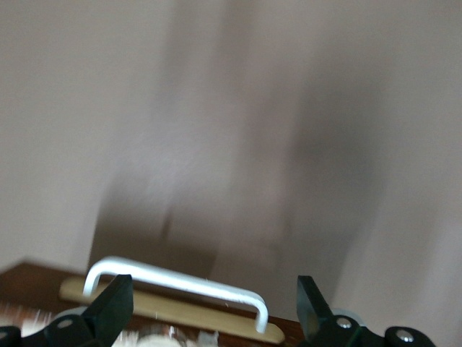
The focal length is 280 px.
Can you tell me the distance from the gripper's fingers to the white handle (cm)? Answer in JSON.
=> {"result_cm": 14}
